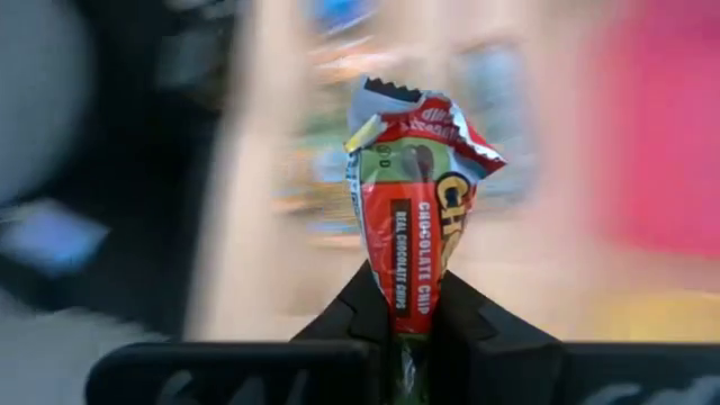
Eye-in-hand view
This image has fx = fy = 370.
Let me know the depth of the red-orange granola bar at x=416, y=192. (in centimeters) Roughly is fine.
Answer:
7 cm
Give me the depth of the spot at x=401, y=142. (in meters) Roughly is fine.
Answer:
0.07 m
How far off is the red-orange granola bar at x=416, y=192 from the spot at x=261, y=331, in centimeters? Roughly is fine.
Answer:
24 cm
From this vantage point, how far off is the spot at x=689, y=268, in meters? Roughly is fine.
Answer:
0.23 m
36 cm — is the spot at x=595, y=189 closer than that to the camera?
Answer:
yes
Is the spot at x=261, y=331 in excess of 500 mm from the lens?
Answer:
no
